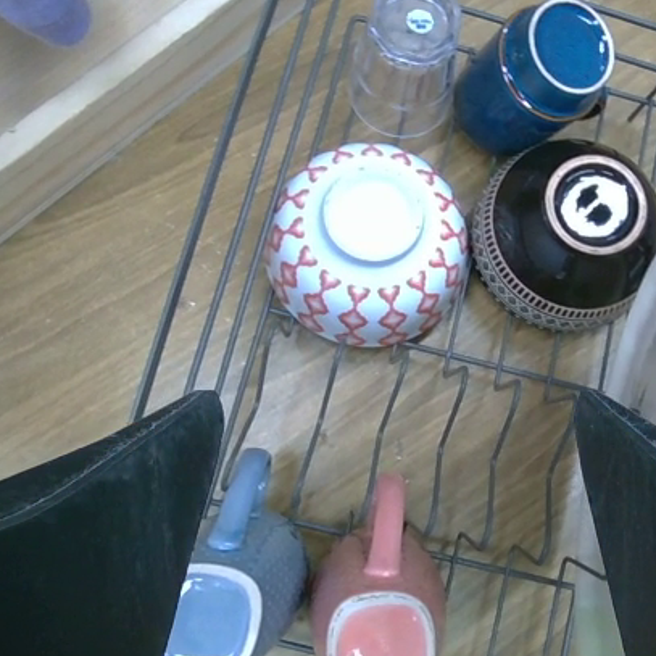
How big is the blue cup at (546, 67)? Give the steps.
True size ≈ 9.3 cm
Edges: (456, 114), (609, 35)
Size in the image = √((609 − 456)² + (114 − 35)²) = 172 px
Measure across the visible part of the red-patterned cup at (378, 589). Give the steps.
True size ≈ 5.9 cm
Edges: (313, 589), (444, 589)
Size in the image = 444 − 313 = 131 px
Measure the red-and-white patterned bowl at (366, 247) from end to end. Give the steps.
True size ≈ 10.6 cm
Edges: (343, 340), (394, 147)
Size in the image = √((394 − 343)² + (340 − 147)²) = 200 px
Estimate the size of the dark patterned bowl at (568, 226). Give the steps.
True size ≈ 10.1 cm
Edges: (520, 318), (607, 149)
Size in the image = √((607 − 520)² + (318 − 149)²) = 190 px
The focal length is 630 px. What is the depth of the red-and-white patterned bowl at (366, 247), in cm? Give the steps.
Depth = focal length × true size / size in the image = 630 × 10.6 / 200 = 33.4 cm
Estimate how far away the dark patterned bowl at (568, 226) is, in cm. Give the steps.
Depth = focal length × true size / size in the image = 630 × 10.1 / 190 = 33.5 cm
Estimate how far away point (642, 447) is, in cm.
10.6
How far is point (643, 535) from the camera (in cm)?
10.5
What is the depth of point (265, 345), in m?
0.372
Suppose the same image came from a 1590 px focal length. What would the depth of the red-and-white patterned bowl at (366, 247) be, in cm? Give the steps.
Depth = focal length × true size / size in the image = 1590 × 10.6 / 200 = 84.3 cm
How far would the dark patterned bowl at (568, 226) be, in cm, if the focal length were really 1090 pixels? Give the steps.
Depth = focal length × true size / size in the image = 1090 × 10.1 / 190 = 57.9 cm
